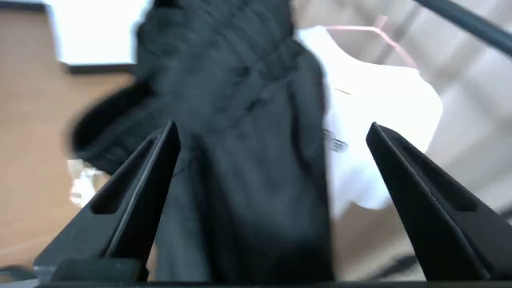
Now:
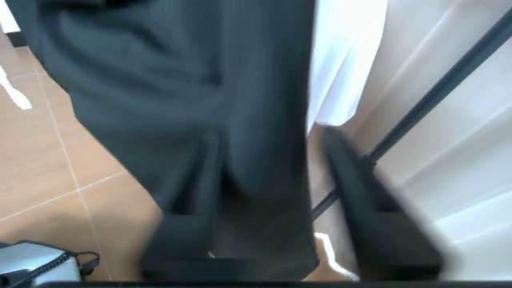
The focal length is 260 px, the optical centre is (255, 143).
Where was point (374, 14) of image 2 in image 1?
[426, 122]
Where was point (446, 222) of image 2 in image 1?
out of view
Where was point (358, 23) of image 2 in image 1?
[410, 127]
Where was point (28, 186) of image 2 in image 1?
[64, 213]
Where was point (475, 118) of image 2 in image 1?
out of view
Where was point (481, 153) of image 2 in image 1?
out of view
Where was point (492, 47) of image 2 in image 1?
out of view
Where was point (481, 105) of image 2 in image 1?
out of view
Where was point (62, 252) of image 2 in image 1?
out of view
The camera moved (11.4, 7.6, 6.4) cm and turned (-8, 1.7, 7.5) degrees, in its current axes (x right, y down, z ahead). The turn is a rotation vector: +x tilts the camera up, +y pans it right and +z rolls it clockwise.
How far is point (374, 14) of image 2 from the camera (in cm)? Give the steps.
In image 1: (426, 122)
Lens distortion: small
Without the rotation = (426, 122) rotated by (8, -1.7, -7.5) degrees = (413, 64)
Shift in y = 64 − 14 = 50 px
Pixels from centre = 64 − 143 = -79 px
Depth = (focal length × move down − pixels from centre × move ahead) ÷ shift = (260 × 7.6 − (-79) × 6.4) ÷ 50 = (1976 − (-505.6)) ÷ 50 = 2481.6 ÷ 50 = 49.6 cm
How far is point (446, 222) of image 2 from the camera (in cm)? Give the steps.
In image 1: out of view, so can't triangulate
Depth by eye ≈ 65.4 cm
